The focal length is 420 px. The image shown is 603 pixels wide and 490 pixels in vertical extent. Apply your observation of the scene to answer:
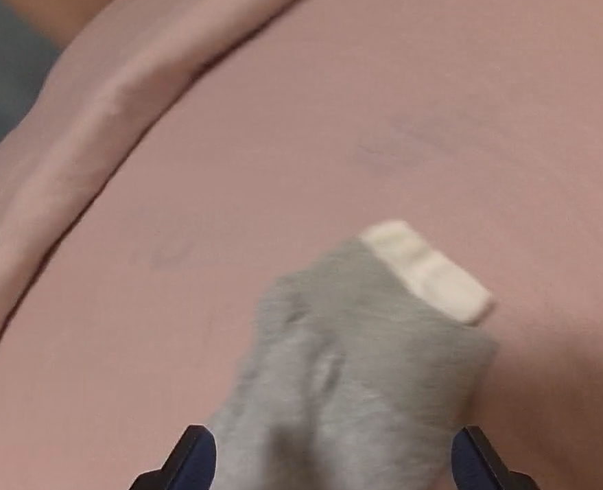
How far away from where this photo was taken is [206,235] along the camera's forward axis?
0.289 metres

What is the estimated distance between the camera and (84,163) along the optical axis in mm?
422

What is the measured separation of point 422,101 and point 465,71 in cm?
3.9

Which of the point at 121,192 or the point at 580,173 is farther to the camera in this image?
the point at 121,192

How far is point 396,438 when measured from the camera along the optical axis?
0.469 ft

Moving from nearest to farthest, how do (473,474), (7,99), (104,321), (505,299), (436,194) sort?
(473,474), (505,299), (436,194), (104,321), (7,99)

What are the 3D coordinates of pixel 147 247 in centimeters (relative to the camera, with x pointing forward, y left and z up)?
(32.5, 12.2, 0.1)

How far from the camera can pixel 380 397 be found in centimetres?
15.5

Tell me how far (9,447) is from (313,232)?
14.58 inches

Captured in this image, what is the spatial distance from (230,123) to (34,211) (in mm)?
248

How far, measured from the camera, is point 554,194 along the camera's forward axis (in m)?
0.169

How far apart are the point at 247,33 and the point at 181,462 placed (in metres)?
0.486

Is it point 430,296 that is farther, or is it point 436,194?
point 436,194

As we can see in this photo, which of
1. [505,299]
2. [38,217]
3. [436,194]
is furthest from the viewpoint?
[38,217]

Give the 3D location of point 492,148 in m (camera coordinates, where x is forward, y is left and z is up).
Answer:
(0.201, -0.097, 0.053)

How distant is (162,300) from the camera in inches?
10.92

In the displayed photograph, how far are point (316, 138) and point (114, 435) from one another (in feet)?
0.776

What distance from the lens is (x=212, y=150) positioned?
0.352 metres

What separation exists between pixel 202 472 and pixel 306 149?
22.2 cm

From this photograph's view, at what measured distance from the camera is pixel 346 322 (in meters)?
0.181

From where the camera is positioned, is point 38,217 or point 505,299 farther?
point 38,217

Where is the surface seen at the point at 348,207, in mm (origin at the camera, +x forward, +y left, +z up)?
(229, -25, 21)

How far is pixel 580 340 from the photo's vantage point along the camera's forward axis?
130 millimetres
